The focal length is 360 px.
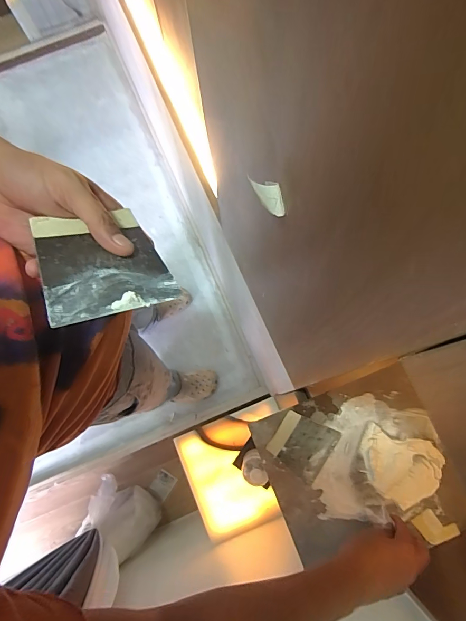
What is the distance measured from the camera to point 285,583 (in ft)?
1.283

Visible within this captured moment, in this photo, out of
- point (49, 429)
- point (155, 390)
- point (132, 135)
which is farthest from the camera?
point (132, 135)

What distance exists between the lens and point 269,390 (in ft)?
4.666

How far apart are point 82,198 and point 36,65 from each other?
2386 millimetres

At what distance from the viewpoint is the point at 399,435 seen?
626mm

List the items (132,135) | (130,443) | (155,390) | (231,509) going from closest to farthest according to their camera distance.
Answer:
(155,390) → (231,509) → (130,443) → (132,135)

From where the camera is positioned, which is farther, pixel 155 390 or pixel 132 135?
pixel 132 135

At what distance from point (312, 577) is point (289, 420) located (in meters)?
0.268

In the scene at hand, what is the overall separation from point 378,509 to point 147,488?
147.3cm

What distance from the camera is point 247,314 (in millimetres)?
1515

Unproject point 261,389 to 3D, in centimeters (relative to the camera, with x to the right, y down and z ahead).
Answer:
(11.7, 32.6, 143.9)

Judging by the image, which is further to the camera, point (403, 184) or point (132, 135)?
point (132, 135)

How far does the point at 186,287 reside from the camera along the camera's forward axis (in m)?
1.584

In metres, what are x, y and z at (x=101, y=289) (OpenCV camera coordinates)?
(-0.098, -0.014, 0.273)

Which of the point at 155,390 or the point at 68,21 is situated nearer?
the point at 155,390

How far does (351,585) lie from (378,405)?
316mm

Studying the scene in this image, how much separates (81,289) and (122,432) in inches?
53.33

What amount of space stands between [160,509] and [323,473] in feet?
4.639

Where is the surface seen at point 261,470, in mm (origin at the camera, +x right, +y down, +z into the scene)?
(78, 439, 943)

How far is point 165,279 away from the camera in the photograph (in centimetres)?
29.7

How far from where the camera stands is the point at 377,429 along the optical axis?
63.0 centimetres

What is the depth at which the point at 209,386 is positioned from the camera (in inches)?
56.34

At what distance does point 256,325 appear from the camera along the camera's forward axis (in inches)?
58.78
